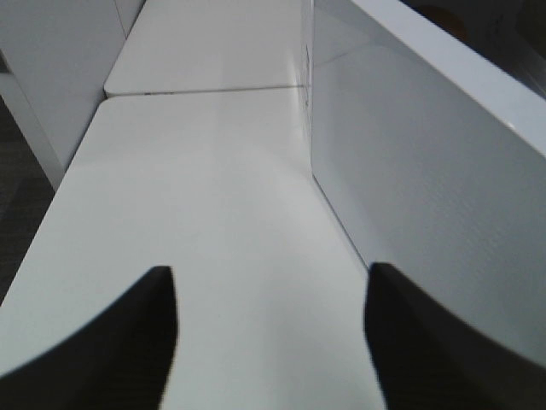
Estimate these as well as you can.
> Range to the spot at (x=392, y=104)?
That's 31.5 cm.
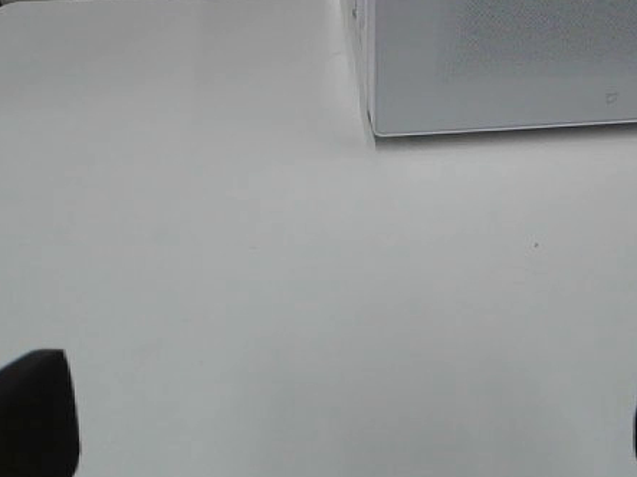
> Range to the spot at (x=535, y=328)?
That's 41.5 cm.
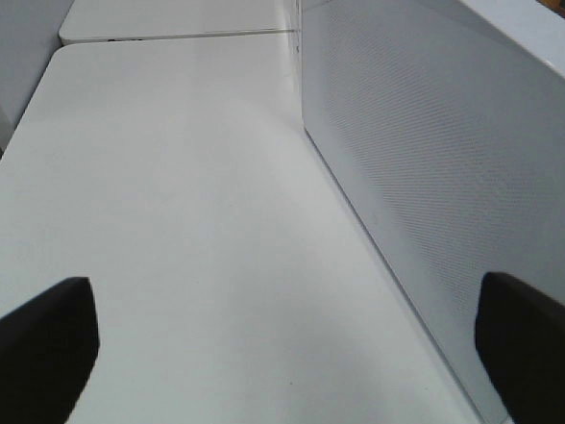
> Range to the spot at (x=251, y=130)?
That's 53.9 cm.
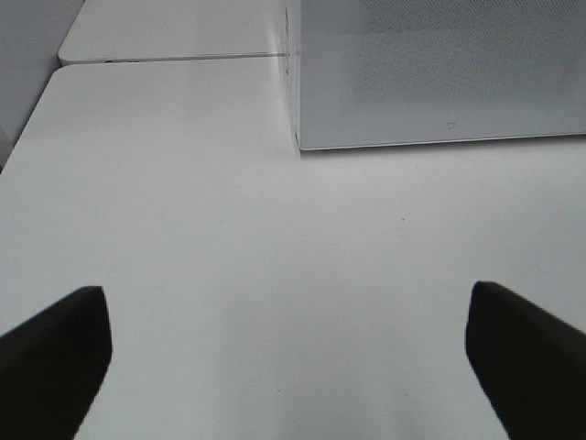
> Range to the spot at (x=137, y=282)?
That's 41.9 cm.
